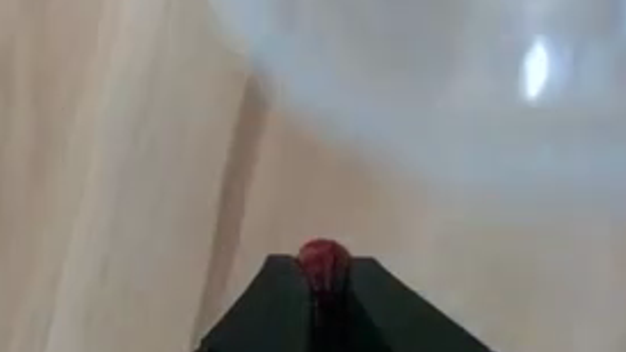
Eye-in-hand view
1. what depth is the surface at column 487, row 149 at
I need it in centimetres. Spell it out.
Twenty-two centimetres.
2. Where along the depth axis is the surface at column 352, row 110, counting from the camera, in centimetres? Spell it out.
Twenty-two centimetres.
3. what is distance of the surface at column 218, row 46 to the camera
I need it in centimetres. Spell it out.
Twenty-three centimetres.
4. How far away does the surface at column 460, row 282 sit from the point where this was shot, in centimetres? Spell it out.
Twenty-two centimetres.
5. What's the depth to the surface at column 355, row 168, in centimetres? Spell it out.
Twenty-two centimetres.
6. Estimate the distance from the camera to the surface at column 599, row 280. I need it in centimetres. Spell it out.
Twenty-two centimetres.
